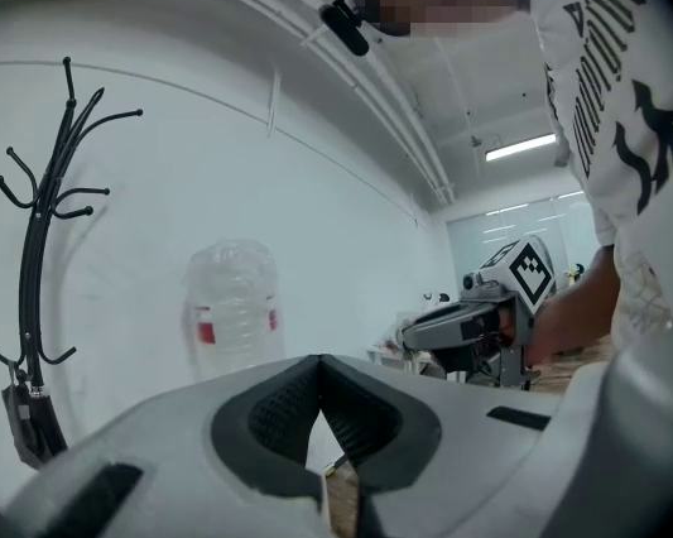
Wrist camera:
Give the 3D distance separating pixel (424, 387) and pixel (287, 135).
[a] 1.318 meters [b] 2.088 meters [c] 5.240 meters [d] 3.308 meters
a

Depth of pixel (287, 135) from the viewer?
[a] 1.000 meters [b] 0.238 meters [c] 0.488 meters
a

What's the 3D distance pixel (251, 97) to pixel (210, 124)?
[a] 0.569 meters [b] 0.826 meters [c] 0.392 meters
c

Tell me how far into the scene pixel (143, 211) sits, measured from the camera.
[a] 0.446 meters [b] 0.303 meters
a

